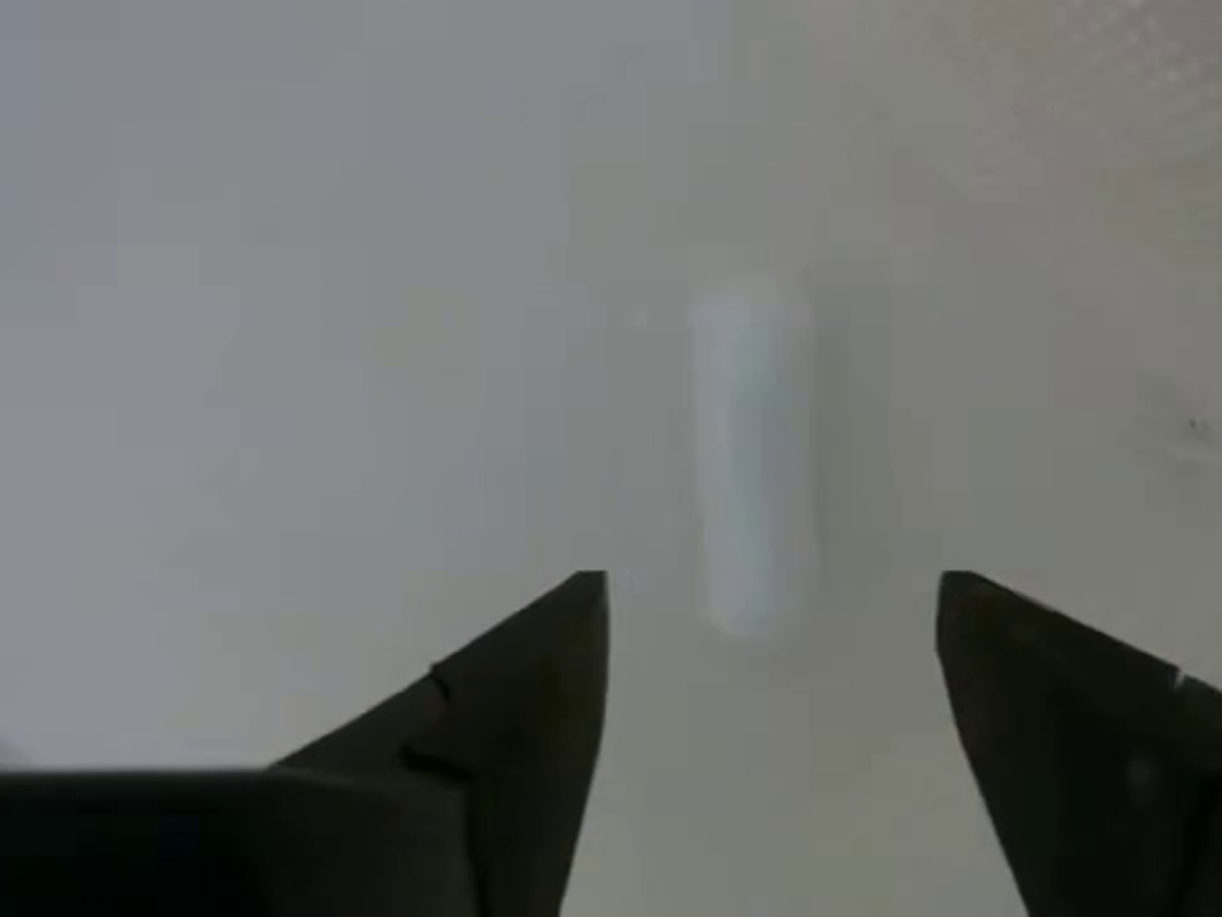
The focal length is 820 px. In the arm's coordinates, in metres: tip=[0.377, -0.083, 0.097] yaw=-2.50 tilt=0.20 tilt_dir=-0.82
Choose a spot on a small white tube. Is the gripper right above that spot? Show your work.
Small white tube: pixel (759, 459)
Going straight down, the gripper lands at: (743, 474)
Gap right in the picture ≈ 0.004 m
Gap up in the picture ≈ 0.003 m
Picture right, in the arm's axes = (cos(yaw), sin(yaw)) = (cos(-2.50), sin(-2.50)) = (-0.801, -0.598)
Picture up, in the arm's axes = (-sin(yaw), cos(yaw)) = (0.598, -0.801)
Move = gap right × picture right + gap up × picture up = 0.004 × (-0.801, -0.598) + 0.003 × (0.598, -0.801) = (-0.001, -0.005) m
Goal = tip + move = (0.377, -0.083) + (-0.001, -0.005) = (0.376, -0.088) m
Length of the move = √((-0.001)² + (-0.005)²) = 0.005 m
Lined up (within 0.02 m)? 0.005 < 0.02, so yes
